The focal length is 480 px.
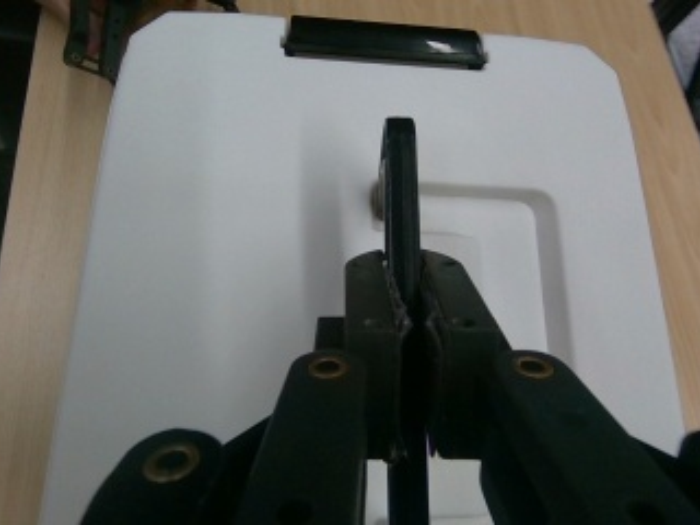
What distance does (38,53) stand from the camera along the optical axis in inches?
15.21

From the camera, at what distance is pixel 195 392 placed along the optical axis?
13.4 centimetres

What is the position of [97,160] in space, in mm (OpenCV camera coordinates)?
(-192, -77, 363)

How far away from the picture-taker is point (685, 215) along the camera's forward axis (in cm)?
42.1

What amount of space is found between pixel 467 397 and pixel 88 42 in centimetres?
36.5

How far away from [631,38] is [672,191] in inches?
7.04

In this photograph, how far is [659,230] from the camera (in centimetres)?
41.1

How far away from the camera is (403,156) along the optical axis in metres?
0.113

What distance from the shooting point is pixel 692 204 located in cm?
42.5

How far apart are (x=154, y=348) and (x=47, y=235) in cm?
26.1

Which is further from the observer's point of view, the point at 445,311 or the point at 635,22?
the point at 635,22

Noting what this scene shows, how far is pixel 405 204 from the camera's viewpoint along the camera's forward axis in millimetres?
109

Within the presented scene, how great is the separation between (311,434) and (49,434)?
0.313 metres

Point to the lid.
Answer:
[224,219]

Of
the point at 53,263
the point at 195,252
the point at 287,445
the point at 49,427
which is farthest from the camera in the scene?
the point at 53,263

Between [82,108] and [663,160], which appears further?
[663,160]

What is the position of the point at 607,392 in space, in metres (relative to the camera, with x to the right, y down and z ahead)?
(0.086, 0.043, 0.156)

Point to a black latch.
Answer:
[383, 40]

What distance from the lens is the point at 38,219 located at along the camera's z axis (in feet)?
1.122
